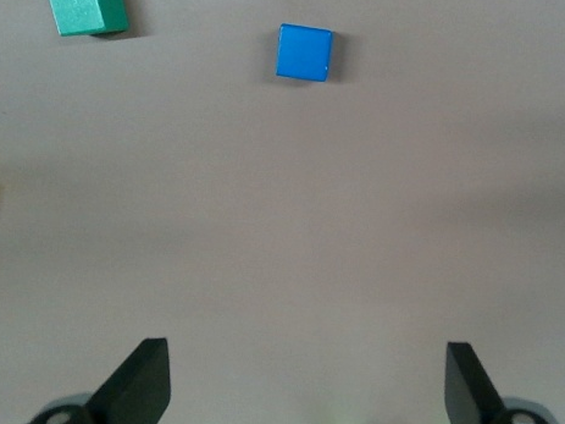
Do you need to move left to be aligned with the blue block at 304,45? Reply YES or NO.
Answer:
YES.
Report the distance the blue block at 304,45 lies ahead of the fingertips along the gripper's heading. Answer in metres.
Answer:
0.319 m.
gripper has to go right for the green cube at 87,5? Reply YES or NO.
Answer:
NO.
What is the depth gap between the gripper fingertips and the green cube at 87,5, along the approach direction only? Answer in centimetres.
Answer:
31.4 cm.
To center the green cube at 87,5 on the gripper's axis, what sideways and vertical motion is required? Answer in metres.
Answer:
0.233 m to the left / 0.194 m up.
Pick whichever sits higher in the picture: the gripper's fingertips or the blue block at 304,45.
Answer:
The blue block at 304,45.
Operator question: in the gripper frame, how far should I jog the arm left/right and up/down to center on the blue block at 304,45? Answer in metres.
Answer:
0.024 m to the left / 0.157 m up.
